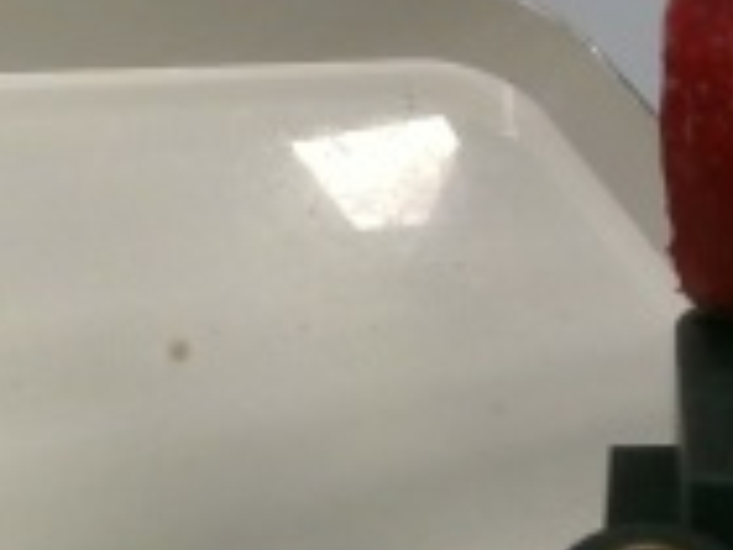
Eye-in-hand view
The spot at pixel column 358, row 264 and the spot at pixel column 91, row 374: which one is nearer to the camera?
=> the spot at pixel column 91, row 374
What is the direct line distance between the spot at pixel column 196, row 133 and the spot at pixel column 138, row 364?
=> about 0.059 m
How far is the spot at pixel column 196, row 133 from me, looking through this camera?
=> about 0.224 m
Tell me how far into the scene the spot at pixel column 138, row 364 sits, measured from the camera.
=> about 0.181 m
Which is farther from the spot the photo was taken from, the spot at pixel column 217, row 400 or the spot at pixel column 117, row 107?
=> the spot at pixel column 117, row 107
